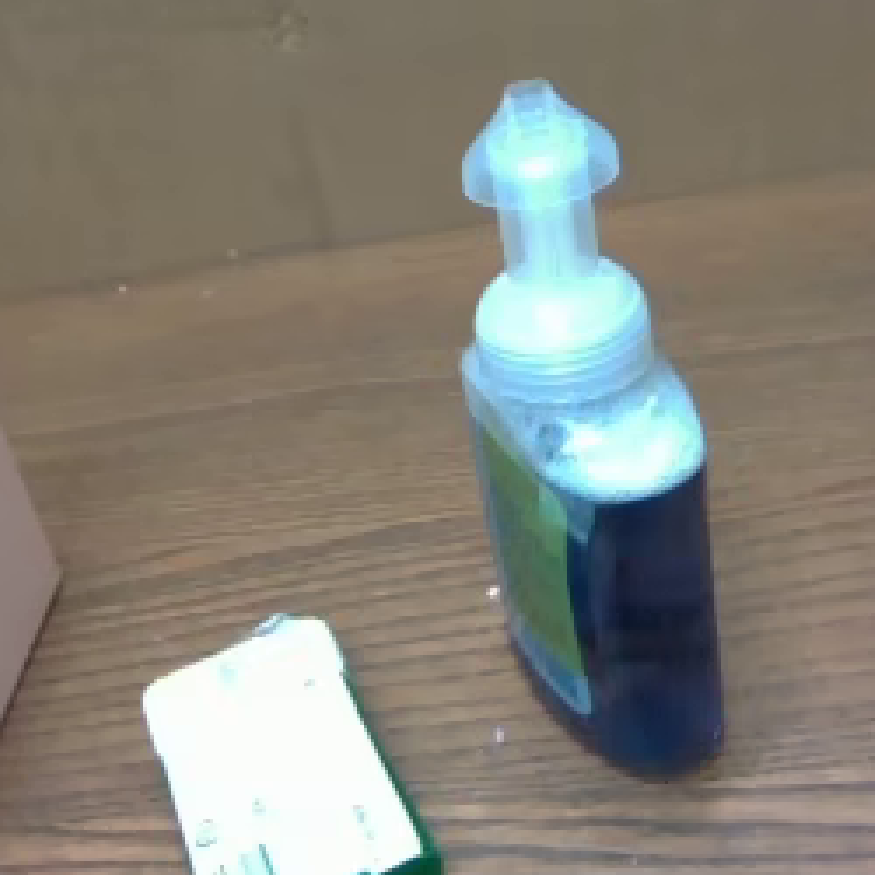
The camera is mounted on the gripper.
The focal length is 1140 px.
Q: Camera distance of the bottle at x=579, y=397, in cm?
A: 26.5
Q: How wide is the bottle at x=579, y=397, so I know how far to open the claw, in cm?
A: 5.6
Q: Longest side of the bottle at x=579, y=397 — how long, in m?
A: 0.177
